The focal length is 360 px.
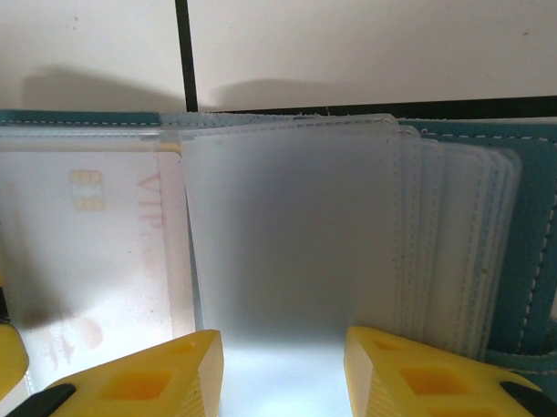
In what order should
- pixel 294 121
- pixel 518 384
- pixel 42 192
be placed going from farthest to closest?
1. pixel 42 192
2. pixel 294 121
3. pixel 518 384

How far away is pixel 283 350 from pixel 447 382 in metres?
0.044

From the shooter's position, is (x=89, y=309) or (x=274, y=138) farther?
(x=89, y=309)

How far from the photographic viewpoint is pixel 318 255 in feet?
0.286

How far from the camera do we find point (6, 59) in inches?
5.14

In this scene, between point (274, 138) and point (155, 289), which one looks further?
point (155, 289)

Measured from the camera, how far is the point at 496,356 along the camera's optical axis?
0.078 m

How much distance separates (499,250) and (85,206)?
10.9 cm

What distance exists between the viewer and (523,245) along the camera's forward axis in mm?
72

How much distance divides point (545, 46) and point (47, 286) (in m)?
0.149

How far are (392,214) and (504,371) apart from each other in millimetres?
36

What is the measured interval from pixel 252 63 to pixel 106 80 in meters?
0.053

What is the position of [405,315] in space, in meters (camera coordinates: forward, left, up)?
(0.083, -0.030, -0.025)

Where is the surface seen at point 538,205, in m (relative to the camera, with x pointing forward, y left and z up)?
(0.069, -0.050, 0.001)

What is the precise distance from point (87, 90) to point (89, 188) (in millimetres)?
37

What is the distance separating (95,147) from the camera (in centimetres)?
10.1

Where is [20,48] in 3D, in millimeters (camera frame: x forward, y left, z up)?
(126, 91, 56)

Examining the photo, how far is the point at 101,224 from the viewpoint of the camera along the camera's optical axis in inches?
4.24

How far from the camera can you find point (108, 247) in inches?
4.31

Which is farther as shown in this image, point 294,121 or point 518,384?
point 294,121

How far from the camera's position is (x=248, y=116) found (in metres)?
0.095

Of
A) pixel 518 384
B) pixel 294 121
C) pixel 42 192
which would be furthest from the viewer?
pixel 42 192

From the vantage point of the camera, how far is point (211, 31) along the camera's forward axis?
0.096 metres
